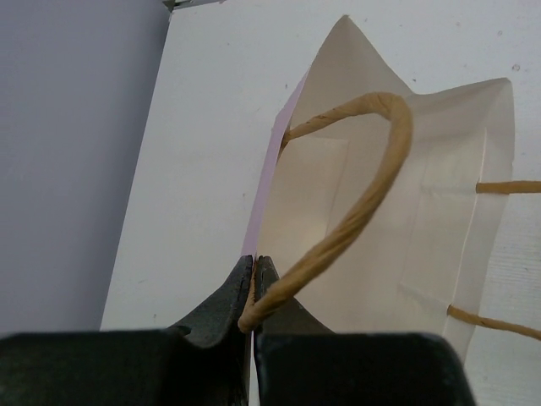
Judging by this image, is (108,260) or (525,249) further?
(108,260)

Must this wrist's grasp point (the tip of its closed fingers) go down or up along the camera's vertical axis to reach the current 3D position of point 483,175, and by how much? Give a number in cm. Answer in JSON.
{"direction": "up", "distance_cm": 5.5}

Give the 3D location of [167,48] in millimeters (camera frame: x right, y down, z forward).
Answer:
(-170, -246, 513)

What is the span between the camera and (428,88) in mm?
362

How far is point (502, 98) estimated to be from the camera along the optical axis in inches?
13.14

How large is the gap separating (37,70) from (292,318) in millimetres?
439

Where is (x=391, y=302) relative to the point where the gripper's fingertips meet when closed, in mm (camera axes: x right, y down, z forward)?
(122, 70, 174)

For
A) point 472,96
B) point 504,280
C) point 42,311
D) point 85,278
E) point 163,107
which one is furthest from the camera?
point 163,107

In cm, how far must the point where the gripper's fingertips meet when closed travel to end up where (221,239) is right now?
25.9

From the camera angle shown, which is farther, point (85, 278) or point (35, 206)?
point (85, 278)

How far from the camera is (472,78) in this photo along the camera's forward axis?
1.148 ft

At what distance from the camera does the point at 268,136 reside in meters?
0.41

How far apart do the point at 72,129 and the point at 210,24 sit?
0.25m

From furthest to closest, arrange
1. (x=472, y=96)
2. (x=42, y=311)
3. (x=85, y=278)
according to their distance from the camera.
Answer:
(x=85, y=278) > (x=42, y=311) > (x=472, y=96)

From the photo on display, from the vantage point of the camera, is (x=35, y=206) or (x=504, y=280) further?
(x=35, y=206)

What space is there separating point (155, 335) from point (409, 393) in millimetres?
25

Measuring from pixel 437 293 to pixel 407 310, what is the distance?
0.108ft

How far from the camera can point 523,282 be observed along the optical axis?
0.954ft

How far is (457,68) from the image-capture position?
14.09 inches

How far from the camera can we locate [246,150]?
16.52 inches

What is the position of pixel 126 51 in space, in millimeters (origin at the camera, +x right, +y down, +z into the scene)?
(-226, -233, 493)

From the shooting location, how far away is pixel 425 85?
36.5 centimetres

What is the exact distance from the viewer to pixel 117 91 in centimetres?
48.0

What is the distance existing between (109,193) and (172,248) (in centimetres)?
13.9

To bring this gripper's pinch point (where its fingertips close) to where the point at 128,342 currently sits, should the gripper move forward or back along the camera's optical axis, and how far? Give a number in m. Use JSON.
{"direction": "back", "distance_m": 0.115}

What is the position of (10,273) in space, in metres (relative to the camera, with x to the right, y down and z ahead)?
(-0.287, 0.073, 0.352)

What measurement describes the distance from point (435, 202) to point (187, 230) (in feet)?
0.95
